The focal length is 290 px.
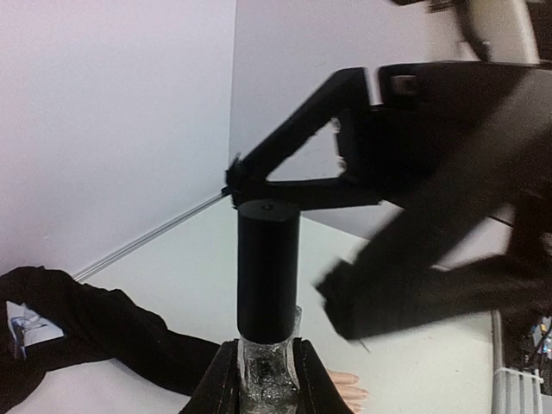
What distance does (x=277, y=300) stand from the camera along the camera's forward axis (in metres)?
0.069

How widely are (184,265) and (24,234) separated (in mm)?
310

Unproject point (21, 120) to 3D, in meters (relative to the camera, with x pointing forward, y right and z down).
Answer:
(0.335, -0.386, -0.127)

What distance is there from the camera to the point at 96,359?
32.4 cm

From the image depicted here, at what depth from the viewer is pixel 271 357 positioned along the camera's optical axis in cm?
7.4

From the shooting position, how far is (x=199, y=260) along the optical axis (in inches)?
22.07

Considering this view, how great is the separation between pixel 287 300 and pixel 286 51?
0.690 m

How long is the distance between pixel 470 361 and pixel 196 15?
34.24 inches

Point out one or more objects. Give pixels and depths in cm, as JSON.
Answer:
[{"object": "polish bottle", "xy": [269, 366], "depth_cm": 7.2}]

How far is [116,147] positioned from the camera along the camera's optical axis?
51.6 centimetres

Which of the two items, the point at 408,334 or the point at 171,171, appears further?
the point at 171,171

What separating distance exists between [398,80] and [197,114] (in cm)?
63.4

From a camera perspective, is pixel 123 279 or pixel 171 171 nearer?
pixel 123 279

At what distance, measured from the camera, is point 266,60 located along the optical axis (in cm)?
67.8

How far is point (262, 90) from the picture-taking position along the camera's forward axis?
71.6 cm

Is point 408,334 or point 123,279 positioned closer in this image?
point 408,334

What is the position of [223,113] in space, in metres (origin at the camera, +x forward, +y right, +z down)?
(0.766, -0.121, -0.238)

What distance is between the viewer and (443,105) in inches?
3.55
